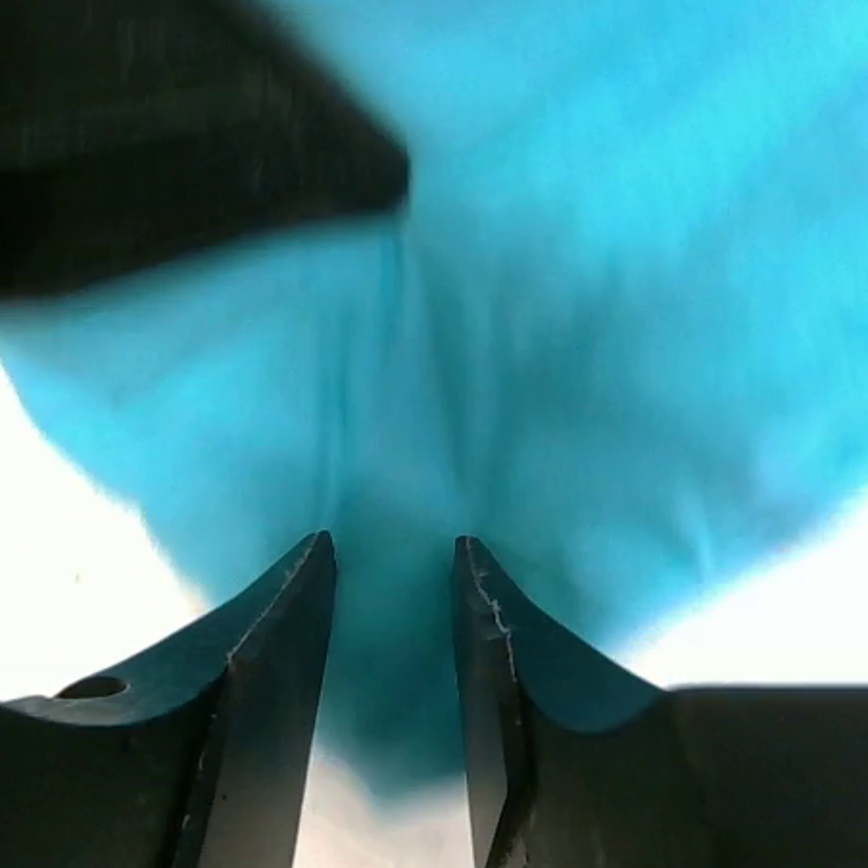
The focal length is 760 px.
- Looking at the image, how far left or right of the fingertips is the teal fabric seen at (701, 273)? Tell me briefly.
- 6.0 cm to the right or so.
- The teal fabric — how far ahead of the fingertips along the approach axis? Tell me briefly.
- 3.9 cm.
